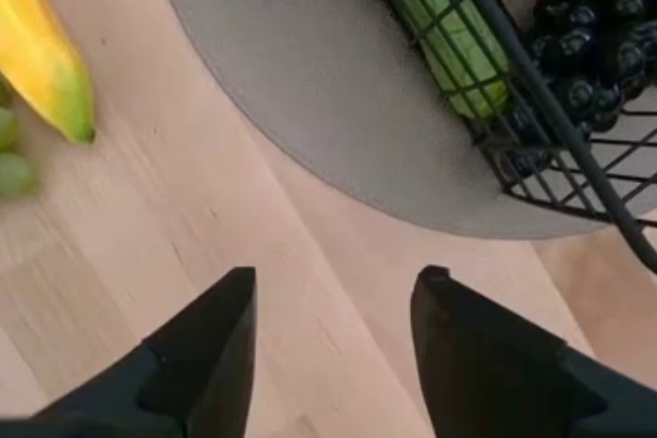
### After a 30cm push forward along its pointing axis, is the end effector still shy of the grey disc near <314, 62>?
no

